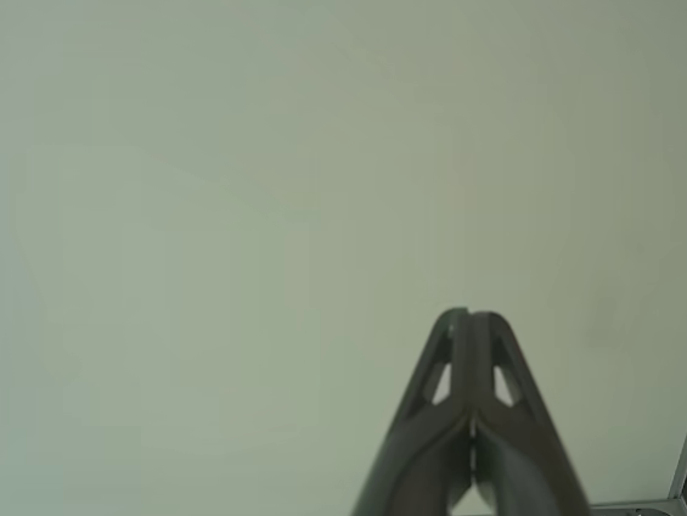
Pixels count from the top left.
How far off is pixel <350, 264> from whoever took this picture (m)?
about 0.697 m
Camera distance of pixel <564, 321> (m)?
about 0.713 m
Please report the distance between the lens and pixel <232, 510>. Give it in m.
about 0.889 m
